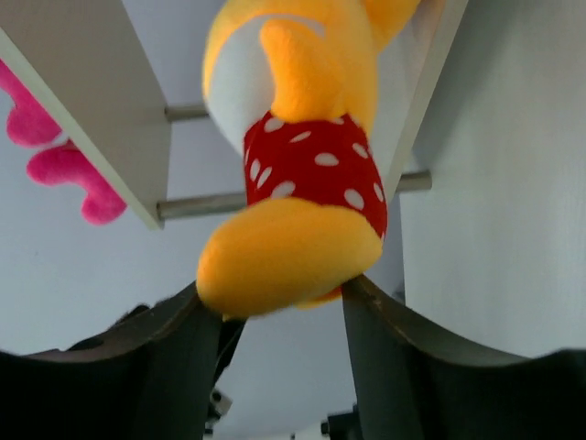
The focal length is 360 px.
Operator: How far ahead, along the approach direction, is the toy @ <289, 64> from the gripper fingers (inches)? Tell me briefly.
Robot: Around 2.1 in forward.
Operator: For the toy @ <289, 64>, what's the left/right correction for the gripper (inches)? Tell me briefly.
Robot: 0.1 in to the right, roughly.
